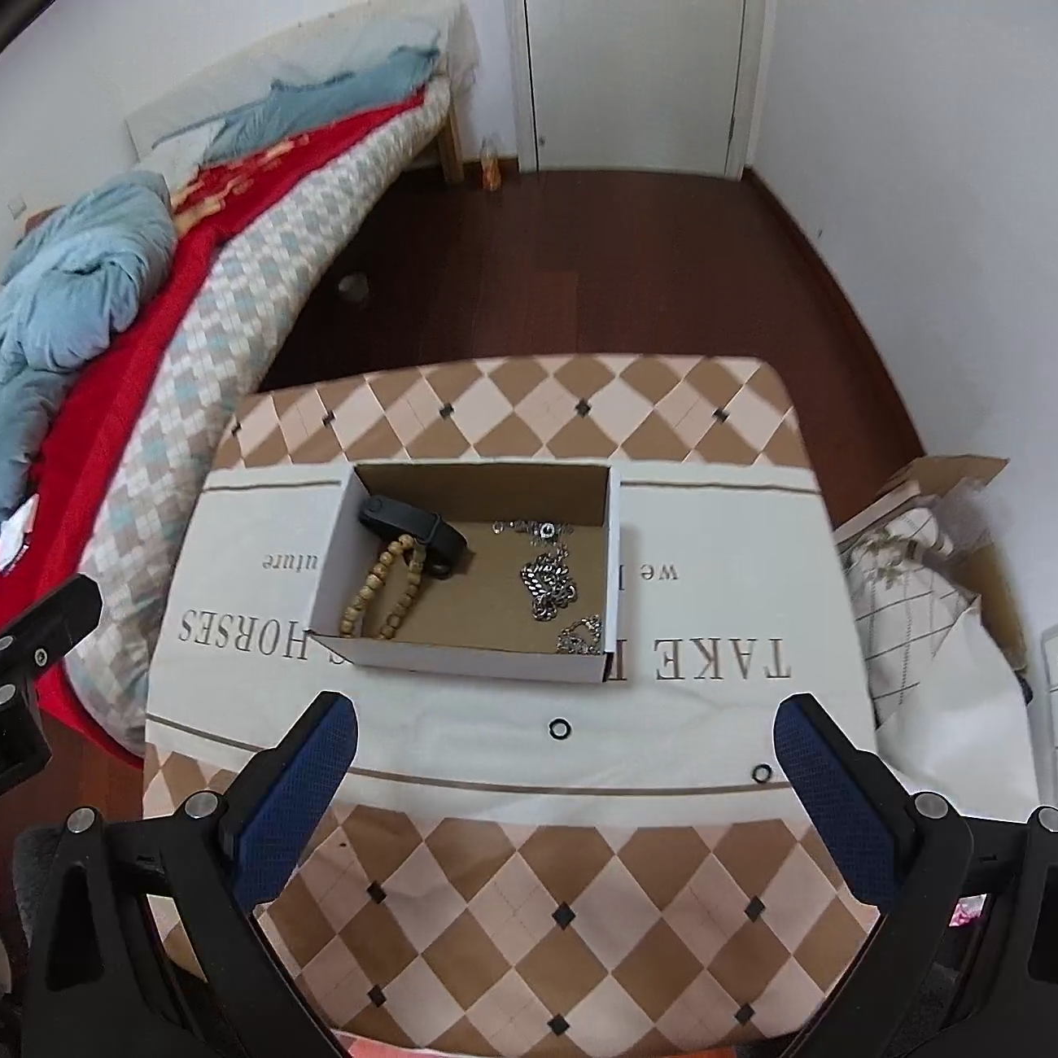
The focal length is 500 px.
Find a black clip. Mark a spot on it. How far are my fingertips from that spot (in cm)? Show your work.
Where the fingertips would meet: pixel (568, 692), depth ~ 12.9 cm
Black clip: pixel (385, 516), depth ~ 31.7 cm
Ahead = object depth - fingertip depth = 31.7 - 12.9 = 18.8 cm
Right of the fingertips ~ -11.8 cm
Down from the fingertips ~ -6.1 cm
Total distance = sqrt(ahead**2 + right**2 + down**2) = sqrt(18.8**2 + (-11.8)**2 + (-6.1)**2) = 23.0 cm
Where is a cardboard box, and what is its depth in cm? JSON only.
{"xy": [932, 475], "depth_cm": 57.6}
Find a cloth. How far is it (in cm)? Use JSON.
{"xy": [190, 369], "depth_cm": 47.5}
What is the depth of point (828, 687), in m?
0.31
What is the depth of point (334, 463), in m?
0.41
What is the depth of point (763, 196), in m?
1.47
